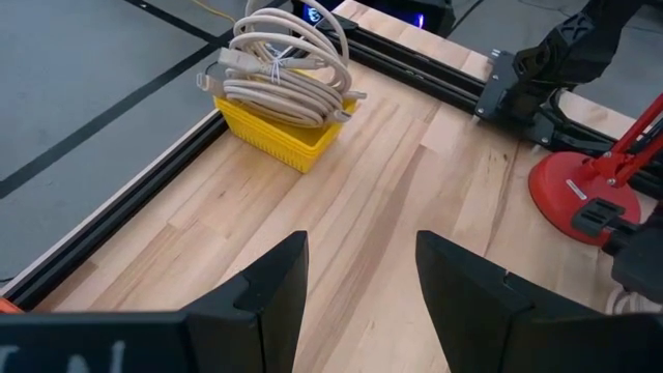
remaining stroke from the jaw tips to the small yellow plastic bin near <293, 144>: 30.0 centimetres
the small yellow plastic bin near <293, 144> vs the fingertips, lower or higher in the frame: higher
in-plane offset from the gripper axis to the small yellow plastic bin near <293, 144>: left by 6.0 centimetres, down by 3.1 centimetres
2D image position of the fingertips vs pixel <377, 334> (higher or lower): higher
